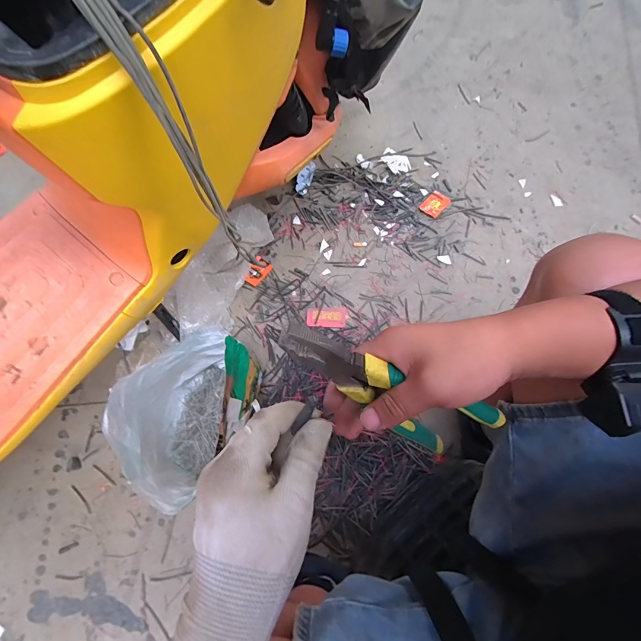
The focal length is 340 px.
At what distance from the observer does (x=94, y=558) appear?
66.4 centimetres

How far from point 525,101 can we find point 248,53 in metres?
0.965

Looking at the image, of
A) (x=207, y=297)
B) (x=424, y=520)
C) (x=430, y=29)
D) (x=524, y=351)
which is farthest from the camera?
(x=430, y=29)

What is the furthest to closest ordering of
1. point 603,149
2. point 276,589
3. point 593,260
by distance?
1. point 603,149
2. point 593,260
3. point 276,589

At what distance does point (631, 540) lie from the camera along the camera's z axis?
1.034 ft

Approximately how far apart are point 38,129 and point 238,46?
0.211 m

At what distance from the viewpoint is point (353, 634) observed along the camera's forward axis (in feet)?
1.111

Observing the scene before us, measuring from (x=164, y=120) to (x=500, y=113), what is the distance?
104.1cm

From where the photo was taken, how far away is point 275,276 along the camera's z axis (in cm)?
82.1

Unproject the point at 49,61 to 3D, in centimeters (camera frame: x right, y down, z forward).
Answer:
(-19.7, -18.9, 24.5)

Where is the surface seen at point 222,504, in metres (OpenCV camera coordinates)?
(-0.057, 0.107, 0.195)

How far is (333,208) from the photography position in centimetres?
87.6

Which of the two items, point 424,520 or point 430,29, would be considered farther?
point 430,29

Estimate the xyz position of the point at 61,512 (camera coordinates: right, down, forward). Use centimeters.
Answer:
(-52.8, 39.1, 68.6)

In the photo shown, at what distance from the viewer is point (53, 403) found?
0.534m

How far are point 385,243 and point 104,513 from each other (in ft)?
2.808

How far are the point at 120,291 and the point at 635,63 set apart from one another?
5.090 feet

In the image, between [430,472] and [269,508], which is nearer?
[269,508]

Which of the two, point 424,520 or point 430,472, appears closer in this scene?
point 424,520

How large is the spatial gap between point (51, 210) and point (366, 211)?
0.652 meters

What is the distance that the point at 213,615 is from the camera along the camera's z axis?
17.8 centimetres

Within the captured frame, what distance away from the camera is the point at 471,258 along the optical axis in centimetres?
83.3

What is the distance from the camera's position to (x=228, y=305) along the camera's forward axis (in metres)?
0.789
